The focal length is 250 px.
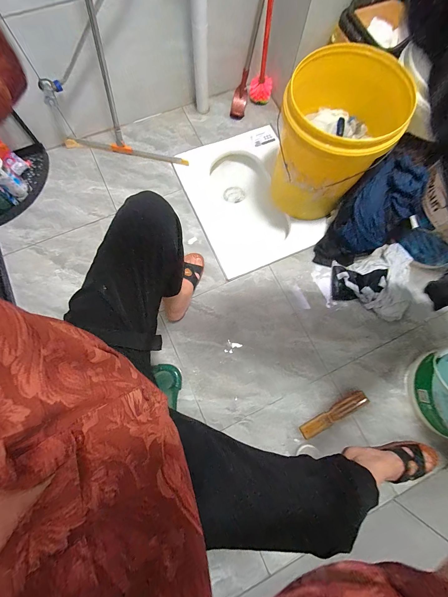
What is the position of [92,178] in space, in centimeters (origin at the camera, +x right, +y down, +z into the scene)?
(-48.4, -44.2, 91.7)

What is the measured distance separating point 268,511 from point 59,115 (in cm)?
123.8

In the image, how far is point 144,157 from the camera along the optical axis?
0.95m

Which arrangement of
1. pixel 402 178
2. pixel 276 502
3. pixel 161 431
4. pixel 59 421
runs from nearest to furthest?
1. pixel 59 421
2. pixel 161 431
3. pixel 276 502
4. pixel 402 178

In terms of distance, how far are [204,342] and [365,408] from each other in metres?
0.52

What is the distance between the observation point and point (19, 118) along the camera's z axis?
2.656ft

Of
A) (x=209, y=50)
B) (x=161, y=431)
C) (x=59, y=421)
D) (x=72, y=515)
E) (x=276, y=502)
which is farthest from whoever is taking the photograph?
(x=209, y=50)

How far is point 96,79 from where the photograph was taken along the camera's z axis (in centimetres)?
80.6

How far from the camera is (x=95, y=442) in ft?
0.65

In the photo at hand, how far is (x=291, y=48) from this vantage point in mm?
861

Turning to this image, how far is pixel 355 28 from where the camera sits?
78.6 cm

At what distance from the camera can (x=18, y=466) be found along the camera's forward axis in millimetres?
152

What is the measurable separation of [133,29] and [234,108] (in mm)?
389

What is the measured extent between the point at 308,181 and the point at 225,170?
0.47m

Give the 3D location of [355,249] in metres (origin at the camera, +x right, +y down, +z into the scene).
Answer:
(0.429, -0.159, 0.812)

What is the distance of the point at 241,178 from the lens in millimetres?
1069

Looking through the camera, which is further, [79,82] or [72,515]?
[79,82]

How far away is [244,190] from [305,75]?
457mm

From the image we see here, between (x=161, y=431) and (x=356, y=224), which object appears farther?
(x=356, y=224)

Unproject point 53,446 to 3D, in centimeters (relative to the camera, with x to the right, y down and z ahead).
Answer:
(-11.8, 10.3, 17.3)

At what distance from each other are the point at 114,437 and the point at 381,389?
800 mm

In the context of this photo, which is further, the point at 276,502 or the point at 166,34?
the point at 166,34

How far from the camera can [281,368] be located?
0.77 metres
